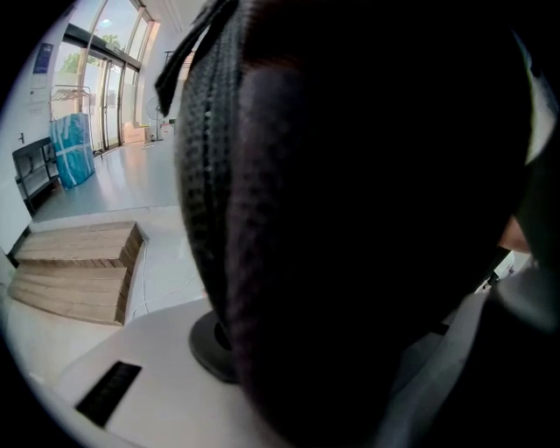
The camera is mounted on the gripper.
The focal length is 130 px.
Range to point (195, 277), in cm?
74.4 centimetres
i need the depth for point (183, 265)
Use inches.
30.4 inches
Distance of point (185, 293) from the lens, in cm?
64.2 centimetres
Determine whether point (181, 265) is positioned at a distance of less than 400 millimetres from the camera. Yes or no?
No
